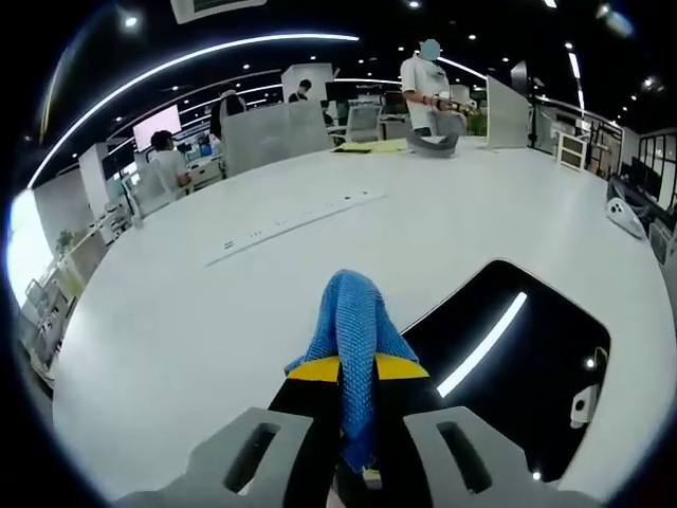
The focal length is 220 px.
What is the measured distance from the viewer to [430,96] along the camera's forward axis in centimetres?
110.2

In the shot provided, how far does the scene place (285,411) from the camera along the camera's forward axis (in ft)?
0.201

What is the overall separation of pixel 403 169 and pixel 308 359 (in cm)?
47.7

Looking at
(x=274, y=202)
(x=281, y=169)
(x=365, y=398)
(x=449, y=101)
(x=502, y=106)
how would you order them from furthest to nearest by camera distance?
(x=449, y=101), (x=502, y=106), (x=281, y=169), (x=274, y=202), (x=365, y=398)

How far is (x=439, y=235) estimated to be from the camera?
24.3 cm

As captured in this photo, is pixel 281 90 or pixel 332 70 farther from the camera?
pixel 281 90

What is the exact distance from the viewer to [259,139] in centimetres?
78.7

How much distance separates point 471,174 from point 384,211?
305mm

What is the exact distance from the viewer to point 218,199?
49.1cm

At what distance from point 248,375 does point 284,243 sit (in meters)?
0.168

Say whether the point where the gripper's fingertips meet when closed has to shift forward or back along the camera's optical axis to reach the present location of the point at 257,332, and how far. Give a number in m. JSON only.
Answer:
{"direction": "forward", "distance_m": 0.035}

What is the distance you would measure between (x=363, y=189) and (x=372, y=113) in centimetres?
238.8

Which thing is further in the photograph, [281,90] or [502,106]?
[281,90]

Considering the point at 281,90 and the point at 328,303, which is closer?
the point at 328,303

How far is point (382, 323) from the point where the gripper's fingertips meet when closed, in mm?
24

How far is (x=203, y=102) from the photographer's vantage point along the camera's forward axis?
3.875m

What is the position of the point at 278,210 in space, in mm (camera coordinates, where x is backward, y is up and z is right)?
(-354, 81, -122)

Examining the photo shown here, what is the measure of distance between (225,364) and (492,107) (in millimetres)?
1184

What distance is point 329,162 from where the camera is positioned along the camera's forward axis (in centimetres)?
62.5

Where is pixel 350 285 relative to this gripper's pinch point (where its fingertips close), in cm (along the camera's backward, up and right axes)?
(-1.3, 3.4, 0.2)

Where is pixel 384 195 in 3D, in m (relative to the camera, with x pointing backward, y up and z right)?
(-0.358, 0.105, 0.055)

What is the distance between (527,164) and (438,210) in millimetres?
674

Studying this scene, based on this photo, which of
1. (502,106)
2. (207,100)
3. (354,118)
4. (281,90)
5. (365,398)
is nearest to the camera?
(365,398)

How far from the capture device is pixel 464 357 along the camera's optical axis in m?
0.119

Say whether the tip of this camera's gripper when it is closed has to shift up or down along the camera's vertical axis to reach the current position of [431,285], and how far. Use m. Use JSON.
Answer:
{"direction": "up", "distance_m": 0.028}

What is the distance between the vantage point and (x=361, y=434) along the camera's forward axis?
2.73 inches

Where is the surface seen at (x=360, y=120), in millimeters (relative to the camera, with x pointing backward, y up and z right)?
(-2144, 1543, 95)
